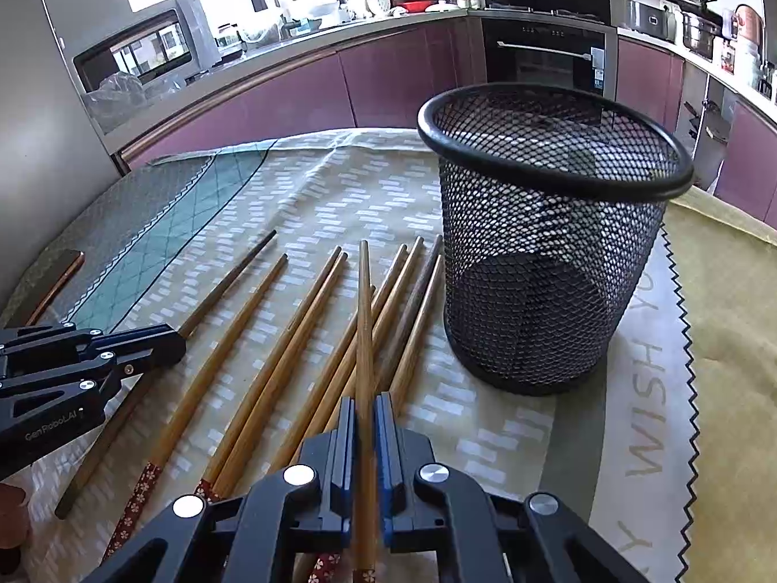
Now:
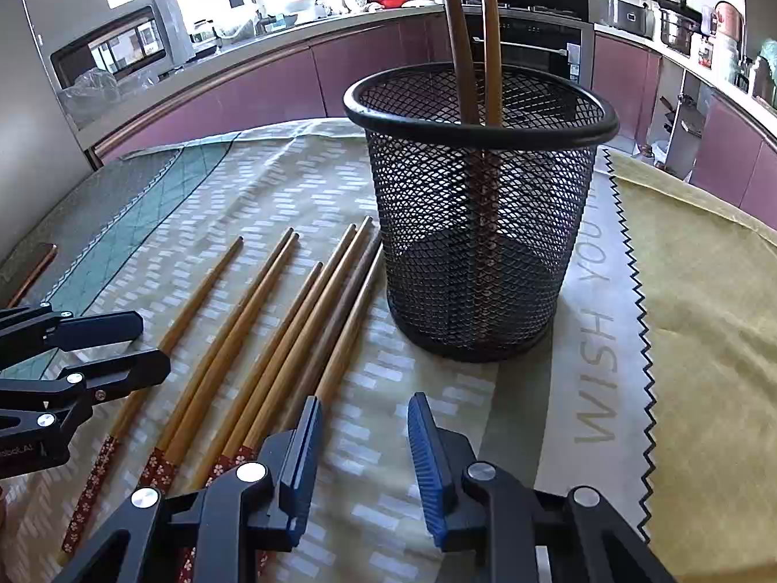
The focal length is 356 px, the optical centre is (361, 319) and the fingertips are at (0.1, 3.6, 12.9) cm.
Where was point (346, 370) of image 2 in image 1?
[406, 403]
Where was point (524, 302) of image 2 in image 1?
[584, 336]
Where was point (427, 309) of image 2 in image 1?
[487, 340]
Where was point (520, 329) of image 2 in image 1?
[579, 363]
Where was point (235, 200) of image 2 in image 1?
[276, 213]
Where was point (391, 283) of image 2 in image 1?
[450, 312]
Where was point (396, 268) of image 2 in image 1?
[456, 297]
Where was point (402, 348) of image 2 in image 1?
[461, 380]
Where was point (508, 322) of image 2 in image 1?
[567, 356]
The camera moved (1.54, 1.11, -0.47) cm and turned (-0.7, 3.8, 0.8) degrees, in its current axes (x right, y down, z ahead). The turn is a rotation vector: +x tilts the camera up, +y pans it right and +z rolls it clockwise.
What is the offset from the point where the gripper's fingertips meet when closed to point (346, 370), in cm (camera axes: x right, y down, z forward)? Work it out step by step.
Same point in image 1: (406, 403)
Lens distortion: small
Corrected for the turn = (406, 403) rotated by (0.7, -3.8, -0.8) degrees = (383, 397)
Parallax in x = 383 - 346 = 37 px
Pixels from centre = 383 - 361 = 22 px
Depth = (focal length * move right - pixels from centre * move ahead) / parallax = (356 * 1.54 - 22 * (-0.47)) / 37 = (548.24 - (-10.34)) / 37 = 558.58 / 37 = 15.1 cm
Right of the camera = (x - centre x) * depth / focal length = (346 - 361) * 15.1 / 356 = -0.6 cm
Down from the camera = (y - centre y) * depth / focal length = (370 - 319) * 15.1 / 356 = 2.2 cm
Offset = (right, down, depth) - fingertips = (-0.6, 2.2, 15.1) - (0.1, 3.6, 12.9) = (-0.7, -1.4, 2.2) cm
Would closing now pinch that exact spot? no
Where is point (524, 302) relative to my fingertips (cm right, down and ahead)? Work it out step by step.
Same point in image 1: (584, 336)
Lens distortion: too large to triangulate
Estimated depth ≈ 11.8 cm
Right of the camera ≈ 5.9 cm
Down from the camera ≈ -0.6 cm
Offset = (right, down, depth) - fingertips = (5.9, -0.6, 11.8) - (0.1, 3.6, 12.9) = (5.8, -4.2, -1.1) cm
Would closing now pinch that exact spot? no
